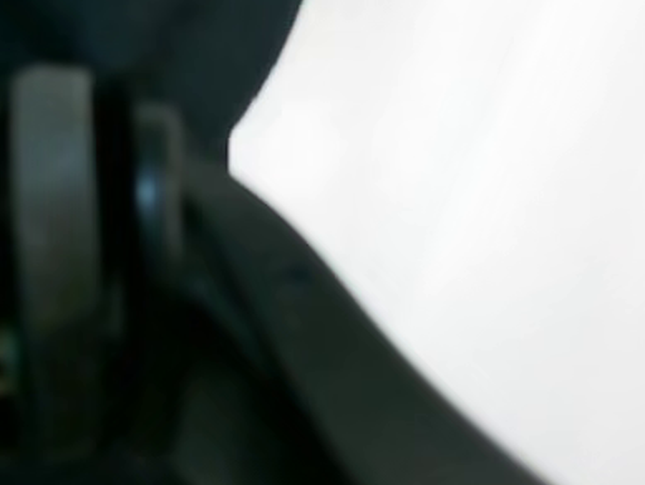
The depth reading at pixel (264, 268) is 84 millimeters.
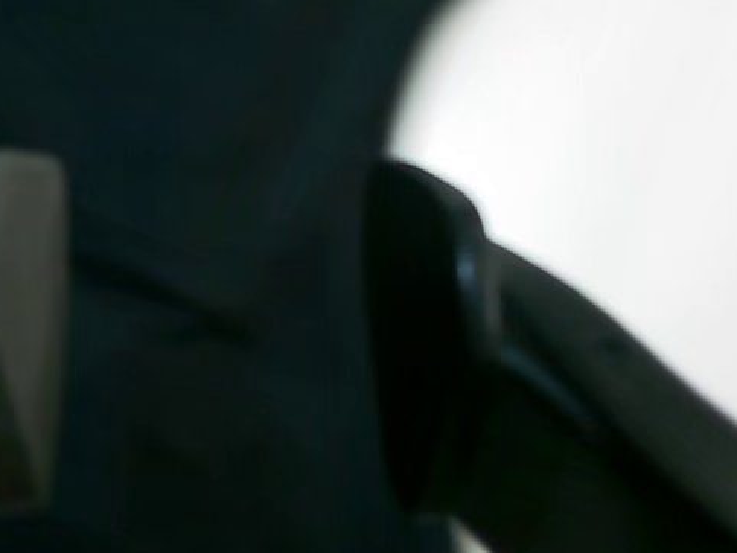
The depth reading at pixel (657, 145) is 254 millimeters.
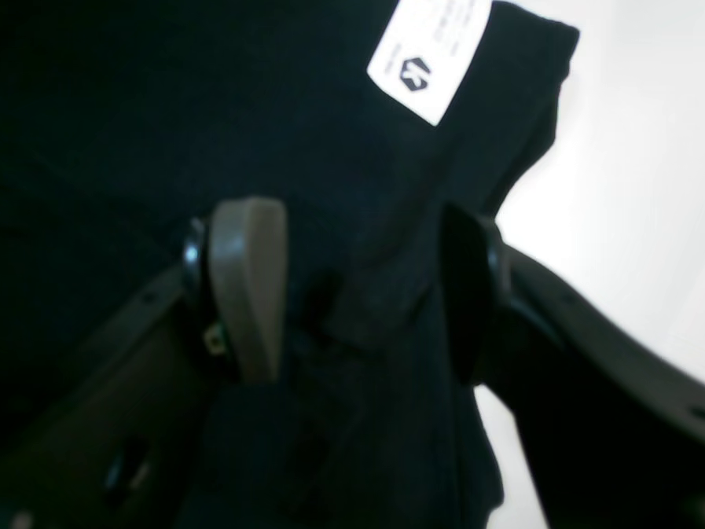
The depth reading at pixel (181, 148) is 150 millimeters.
